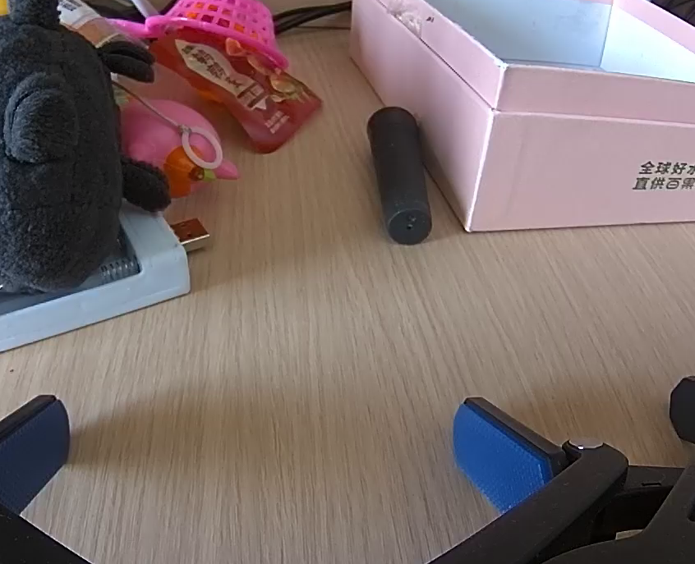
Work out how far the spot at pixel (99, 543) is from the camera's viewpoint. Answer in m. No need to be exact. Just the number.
0.12

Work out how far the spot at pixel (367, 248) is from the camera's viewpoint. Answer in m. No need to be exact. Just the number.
0.22

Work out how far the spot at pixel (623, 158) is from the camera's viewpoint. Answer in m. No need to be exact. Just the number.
0.23

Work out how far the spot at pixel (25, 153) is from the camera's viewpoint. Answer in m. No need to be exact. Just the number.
0.13

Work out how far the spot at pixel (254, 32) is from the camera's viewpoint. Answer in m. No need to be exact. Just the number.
0.29

